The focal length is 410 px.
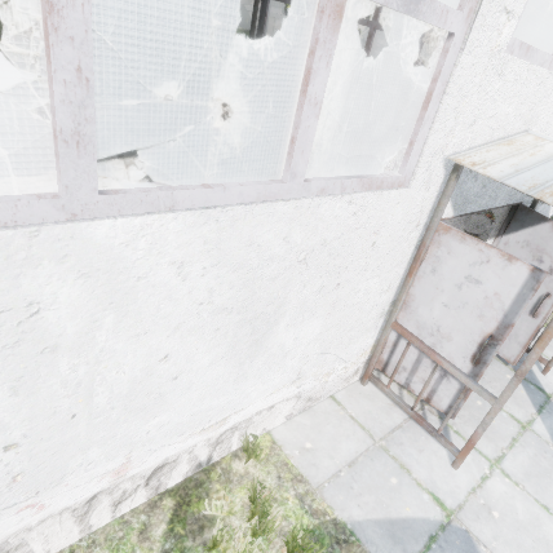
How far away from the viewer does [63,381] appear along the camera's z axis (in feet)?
7.87

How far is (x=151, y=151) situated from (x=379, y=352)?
8155mm

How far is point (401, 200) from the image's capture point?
11.8ft

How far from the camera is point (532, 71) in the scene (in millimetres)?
3850

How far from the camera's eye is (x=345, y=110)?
10124 millimetres

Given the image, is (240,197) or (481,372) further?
(481,372)

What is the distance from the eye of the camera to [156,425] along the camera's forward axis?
3.14 meters

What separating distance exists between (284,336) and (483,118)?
2739 millimetres

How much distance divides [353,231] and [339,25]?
60.0 inches

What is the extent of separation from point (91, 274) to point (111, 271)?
0.32 ft

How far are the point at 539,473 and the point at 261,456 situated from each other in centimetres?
330

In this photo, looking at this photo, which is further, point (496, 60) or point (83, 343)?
point (496, 60)

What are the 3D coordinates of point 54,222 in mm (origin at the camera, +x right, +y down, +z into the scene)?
(-961, -231, 1935)

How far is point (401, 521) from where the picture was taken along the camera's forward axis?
12.4 ft

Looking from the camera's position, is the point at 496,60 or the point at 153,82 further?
the point at 153,82

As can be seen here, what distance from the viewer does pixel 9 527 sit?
2.75 m

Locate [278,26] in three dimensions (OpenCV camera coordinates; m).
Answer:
(0.22, -13.04, 22.17)

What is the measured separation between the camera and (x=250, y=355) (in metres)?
3.42

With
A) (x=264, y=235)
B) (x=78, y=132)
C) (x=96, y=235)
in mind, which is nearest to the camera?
(x=78, y=132)

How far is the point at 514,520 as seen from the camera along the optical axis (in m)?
3.97

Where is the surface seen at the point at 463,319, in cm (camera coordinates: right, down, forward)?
(210, 49, 442)

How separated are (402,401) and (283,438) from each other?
1.53 m

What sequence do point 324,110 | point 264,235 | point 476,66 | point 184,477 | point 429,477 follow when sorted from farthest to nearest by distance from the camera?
1. point 324,110
2. point 429,477
3. point 184,477
4. point 476,66
5. point 264,235
